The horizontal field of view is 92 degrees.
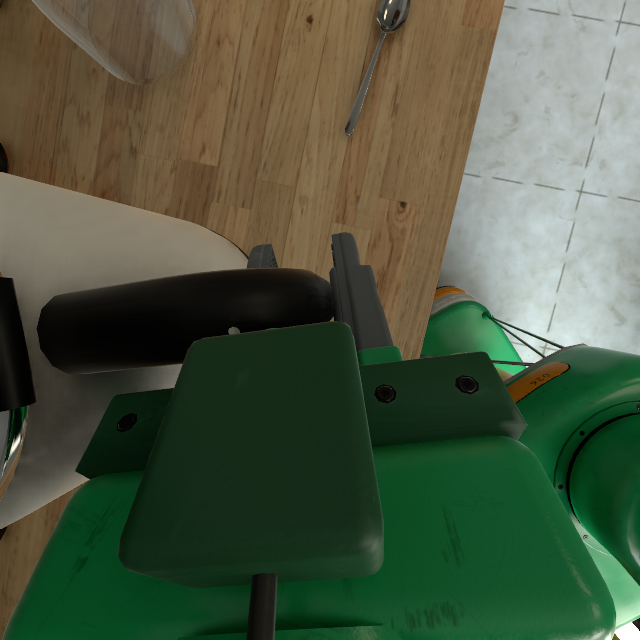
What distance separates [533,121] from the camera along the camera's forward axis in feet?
3.768

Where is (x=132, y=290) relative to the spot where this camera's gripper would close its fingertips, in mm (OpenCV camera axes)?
(-40, 21, -79)

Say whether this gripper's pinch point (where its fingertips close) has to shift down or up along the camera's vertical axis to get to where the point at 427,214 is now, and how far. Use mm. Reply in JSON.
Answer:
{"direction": "up", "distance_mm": 78}

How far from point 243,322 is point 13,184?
0.090 metres

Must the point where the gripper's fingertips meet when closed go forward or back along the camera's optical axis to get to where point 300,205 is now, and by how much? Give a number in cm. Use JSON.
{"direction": "forward", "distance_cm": 16.1}

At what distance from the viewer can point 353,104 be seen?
0.307m

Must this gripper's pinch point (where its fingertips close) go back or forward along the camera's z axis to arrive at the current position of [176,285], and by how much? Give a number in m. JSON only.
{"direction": "back", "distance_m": 0.080}

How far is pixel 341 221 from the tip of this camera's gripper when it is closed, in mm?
178

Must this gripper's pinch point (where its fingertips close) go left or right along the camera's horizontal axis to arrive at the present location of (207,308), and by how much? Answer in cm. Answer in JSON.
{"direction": "left", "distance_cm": 2.0}

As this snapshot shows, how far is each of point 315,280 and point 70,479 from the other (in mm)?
103

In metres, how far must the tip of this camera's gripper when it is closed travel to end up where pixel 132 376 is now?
0.090

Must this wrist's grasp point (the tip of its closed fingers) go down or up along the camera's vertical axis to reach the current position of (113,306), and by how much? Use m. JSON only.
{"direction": "down", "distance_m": 0.025}

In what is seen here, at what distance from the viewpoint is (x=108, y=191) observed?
32.4cm

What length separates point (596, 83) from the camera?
1.130 meters

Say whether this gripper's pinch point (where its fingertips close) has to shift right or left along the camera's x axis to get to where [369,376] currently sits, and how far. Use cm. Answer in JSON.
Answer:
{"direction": "right", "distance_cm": 1.9}

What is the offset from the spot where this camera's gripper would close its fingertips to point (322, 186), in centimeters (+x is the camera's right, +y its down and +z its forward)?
(0.9, -10.7, 15.9)

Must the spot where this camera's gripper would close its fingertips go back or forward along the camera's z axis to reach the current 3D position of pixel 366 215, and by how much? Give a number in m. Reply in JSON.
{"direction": "forward", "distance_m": 0.159}

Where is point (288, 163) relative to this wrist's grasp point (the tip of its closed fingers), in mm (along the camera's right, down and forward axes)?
(-25, -130, 158)

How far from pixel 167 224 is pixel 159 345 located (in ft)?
0.392

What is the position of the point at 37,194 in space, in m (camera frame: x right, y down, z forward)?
(-0.092, -0.041, 0.100)
